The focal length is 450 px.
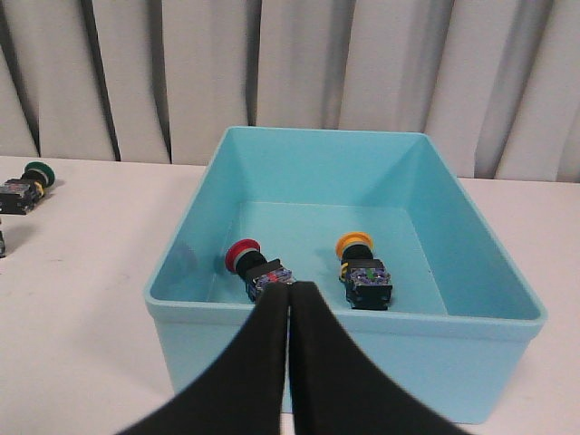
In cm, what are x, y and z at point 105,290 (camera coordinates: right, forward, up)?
(-17.2, 42.6, -7.9)

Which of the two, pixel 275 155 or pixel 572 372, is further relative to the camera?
pixel 275 155

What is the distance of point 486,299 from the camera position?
0.332 meters

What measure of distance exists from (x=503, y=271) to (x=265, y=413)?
0.959 ft

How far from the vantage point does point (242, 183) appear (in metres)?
0.559

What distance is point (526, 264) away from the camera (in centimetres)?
48.4

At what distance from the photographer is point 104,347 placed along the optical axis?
367mm

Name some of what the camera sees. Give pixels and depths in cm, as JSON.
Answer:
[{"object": "red button", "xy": [255, 266], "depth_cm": 40.8}, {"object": "yellow button", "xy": [362, 268], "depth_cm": 40.2}]

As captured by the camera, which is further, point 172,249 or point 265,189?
point 265,189

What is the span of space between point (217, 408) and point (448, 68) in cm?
59.8

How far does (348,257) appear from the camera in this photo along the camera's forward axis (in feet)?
1.430

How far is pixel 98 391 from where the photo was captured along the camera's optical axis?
331 mm

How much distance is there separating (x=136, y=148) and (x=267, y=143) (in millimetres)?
243

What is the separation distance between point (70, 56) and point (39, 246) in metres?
0.267

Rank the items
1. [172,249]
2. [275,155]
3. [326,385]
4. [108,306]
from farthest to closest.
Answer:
[275,155] → [108,306] → [172,249] → [326,385]

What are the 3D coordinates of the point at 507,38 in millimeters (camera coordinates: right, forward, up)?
(274, 559, 209)

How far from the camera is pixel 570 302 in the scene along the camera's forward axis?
433 millimetres

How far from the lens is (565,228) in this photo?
1.807ft
